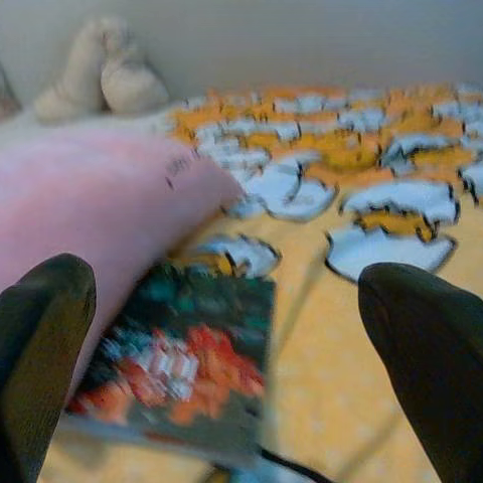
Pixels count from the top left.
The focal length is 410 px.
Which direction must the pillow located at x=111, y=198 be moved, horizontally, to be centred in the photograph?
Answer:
right
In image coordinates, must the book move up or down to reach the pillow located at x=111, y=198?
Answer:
up
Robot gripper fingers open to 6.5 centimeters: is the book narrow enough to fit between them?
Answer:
nope
